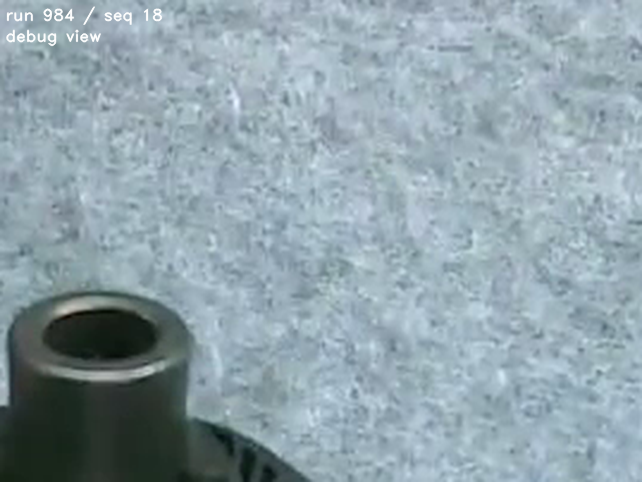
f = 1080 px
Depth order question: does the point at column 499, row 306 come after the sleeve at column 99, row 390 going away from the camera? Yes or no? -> Yes.
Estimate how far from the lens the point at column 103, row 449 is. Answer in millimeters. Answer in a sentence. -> The point at column 103, row 449 appears at a camera distance of 103 mm.
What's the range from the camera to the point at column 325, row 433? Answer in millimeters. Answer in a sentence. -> The range from the camera to the point at column 325, row 433 is 173 mm.
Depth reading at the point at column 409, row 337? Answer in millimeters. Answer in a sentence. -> The estimated depth of the point at column 409, row 337 from the camera is 178 mm.
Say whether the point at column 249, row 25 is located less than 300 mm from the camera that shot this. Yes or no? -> Yes.
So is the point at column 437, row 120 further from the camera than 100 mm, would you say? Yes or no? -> Yes.
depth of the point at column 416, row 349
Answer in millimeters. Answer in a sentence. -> The distance from the camera to the point at column 416, row 349 is 178 mm.
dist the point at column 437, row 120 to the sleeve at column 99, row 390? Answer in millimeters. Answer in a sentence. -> Between the point at column 437, row 120 and the sleeve at column 99, row 390, the distance is 101 mm.
